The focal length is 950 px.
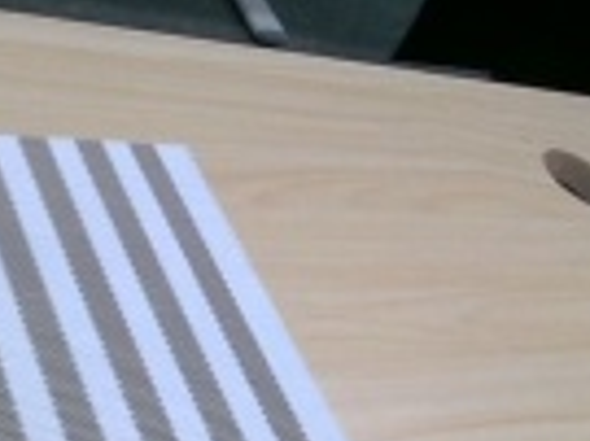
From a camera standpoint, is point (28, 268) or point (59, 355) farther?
point (28, 268)

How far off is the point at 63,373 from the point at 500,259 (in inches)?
8.98

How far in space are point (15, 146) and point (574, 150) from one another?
0.340 meters

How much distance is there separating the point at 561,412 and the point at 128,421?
183 millimetres

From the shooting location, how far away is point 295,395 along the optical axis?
315 millimetres

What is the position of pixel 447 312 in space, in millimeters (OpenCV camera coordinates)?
(62, 38, 388)

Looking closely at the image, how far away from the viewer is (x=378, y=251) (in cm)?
39.9

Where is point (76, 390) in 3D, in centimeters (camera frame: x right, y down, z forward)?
(-6.5, 5.1, 27.7)

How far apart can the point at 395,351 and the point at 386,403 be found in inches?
1.15

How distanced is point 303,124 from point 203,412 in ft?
0.637

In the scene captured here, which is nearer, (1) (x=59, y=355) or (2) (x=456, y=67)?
(1) (x=59, y=355)

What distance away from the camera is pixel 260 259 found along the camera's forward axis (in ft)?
1.187

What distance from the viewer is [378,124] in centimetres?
48.3

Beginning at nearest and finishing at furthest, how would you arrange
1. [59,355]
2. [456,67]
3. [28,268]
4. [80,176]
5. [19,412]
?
[19,412] → [59,355] → [28,268] → [80,176] → [456,67]

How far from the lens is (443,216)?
0.444 meters

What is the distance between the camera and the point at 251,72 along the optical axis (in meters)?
0.466

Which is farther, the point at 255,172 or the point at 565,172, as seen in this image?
the point at 565,172

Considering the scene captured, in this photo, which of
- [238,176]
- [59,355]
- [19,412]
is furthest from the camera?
[238,176]

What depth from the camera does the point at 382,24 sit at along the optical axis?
233.8 centimetres

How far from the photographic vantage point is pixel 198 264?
344 mm

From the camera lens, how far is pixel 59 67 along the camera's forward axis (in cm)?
40.1

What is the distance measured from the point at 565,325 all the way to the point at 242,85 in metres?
0.184

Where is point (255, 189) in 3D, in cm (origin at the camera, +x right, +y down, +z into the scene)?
(-1.7, -1.2, 39.5)
